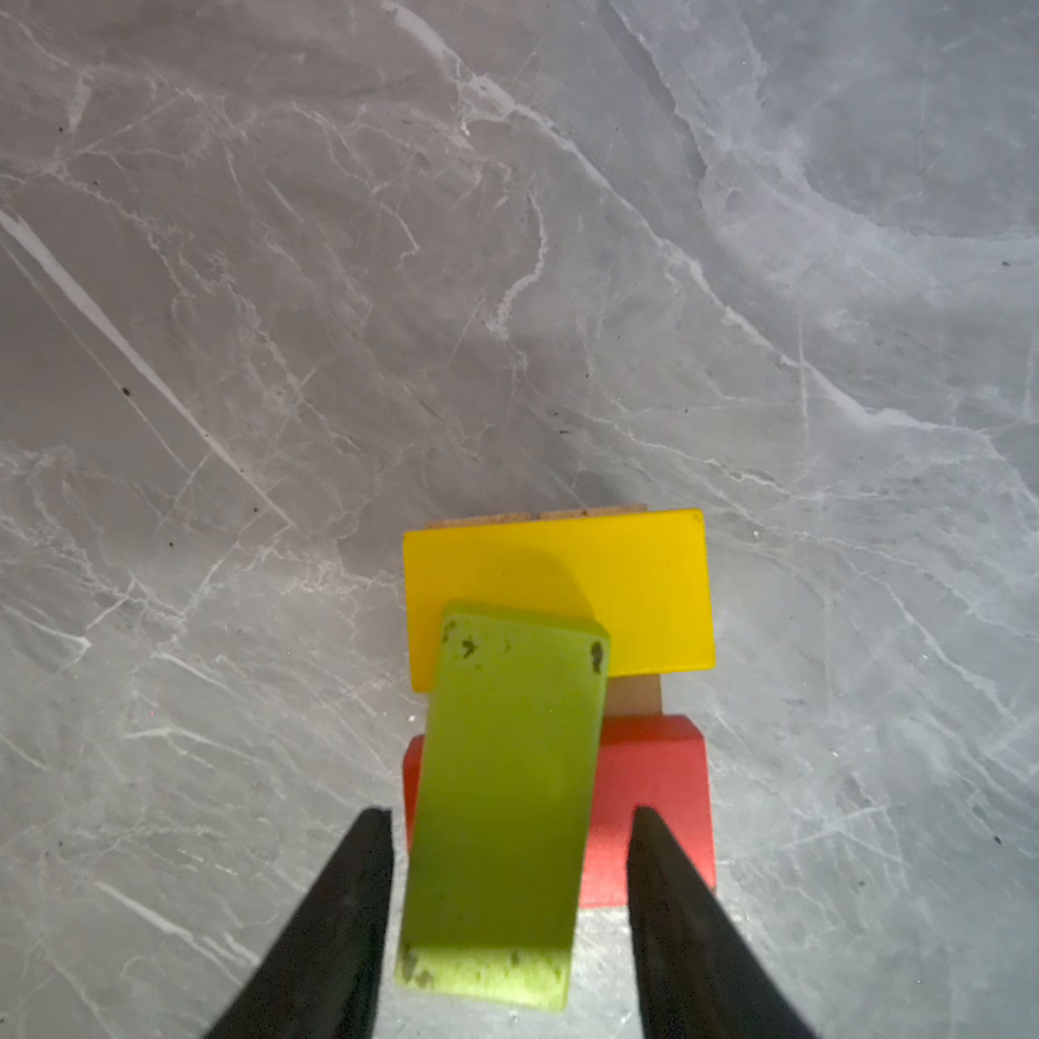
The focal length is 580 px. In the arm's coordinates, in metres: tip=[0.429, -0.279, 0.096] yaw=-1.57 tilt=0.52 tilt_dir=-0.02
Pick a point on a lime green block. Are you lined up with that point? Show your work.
Lime green block: pixel (515, 712)
Going straight down, the gripper lands at: (504, 842)
Offset right in the picture ~ 0.002 m
Offset up in the picture ~ 0.020 m
Picture right, in the arm's axes = (cos(yaw), sin(yaw)) = (cos(-1.57), sin(-1.57)) = (0.001, -1.000)
Picture up, in the arm's axes = (-sin(yaw), cos(yaw)) = (1.000, 0.001)
Move = offset right * picture right + offset up * picture up = 0.002 * (0.001, -1.000) + 0.020 * (1.000, 0.001) = (0.020, -0.002) m
Target = tip + move = (0.429, -0.279) + (0.020, -0.002) = (0.449, -0.281) m
Distance to move = sqrt(0.020**2 + (-0.002)**2) = 0.02010 m
Lined up (within 0.02 m)? 0.02010 >= 0.02, so no
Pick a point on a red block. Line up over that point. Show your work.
Red block: pixel (654, 759)
Going straight down, the gripper lands at: (504, 842)
Offset right in the picture ~ 0.030 m
Offset up in the picture ~ 0.007 m
Picture right, in the arm's axes = (cos(yaw), sin(yaw)) = (cos(-1.57), sin(-1.57)) = (0.001, -1.000)
Picture up, in the arm's axes = (-sin(yaw), cos(yaw)) = (1.000, 0.001)
Move = offset right * picture right + offset up * picture up = 0.030 * (0.001, -1.000) + 0.007 * (1.000, 0.001) = (0.007, -0.030) m
Target = tip + move = (0.429, -0.279) + (0.007, -0.030) = (0.436, -0.309) m
Distance to move = sqrt(0.007**2 + (-0.030)**2) = 0.031 m
Lined up before moving (within 0.02 m)? 0.031 >= 0.02, so no
